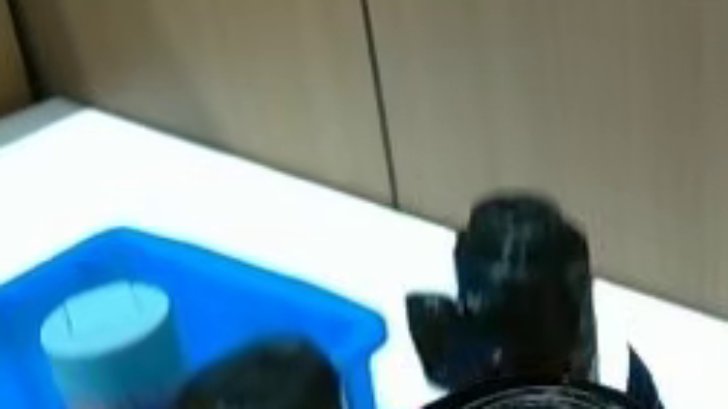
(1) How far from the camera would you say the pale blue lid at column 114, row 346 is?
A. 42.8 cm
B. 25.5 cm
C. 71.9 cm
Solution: A
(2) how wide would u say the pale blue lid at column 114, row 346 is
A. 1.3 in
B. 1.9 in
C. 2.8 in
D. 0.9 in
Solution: B
